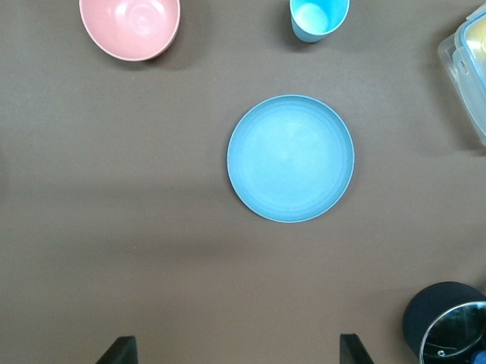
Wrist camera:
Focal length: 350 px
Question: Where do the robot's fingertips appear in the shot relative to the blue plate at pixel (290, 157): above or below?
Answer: below

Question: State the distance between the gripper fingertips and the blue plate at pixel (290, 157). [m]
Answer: 0.424

